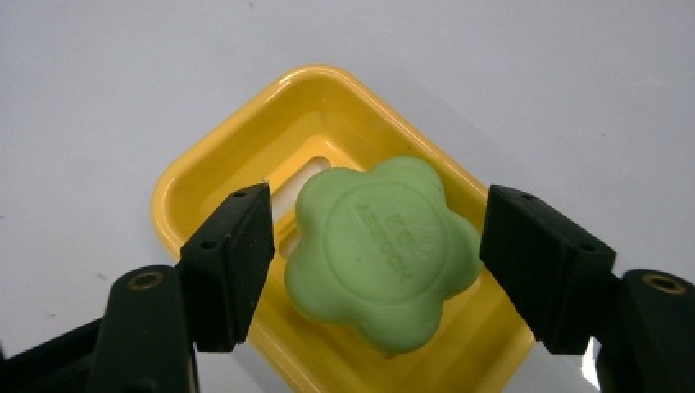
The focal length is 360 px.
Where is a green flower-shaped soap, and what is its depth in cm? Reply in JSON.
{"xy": [381, 249], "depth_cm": 10.8}
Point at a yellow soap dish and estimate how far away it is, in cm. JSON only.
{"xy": [246, 172], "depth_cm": 14.7}
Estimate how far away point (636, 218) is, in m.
0.164
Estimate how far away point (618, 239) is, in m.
0.160
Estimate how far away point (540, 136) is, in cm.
17.5
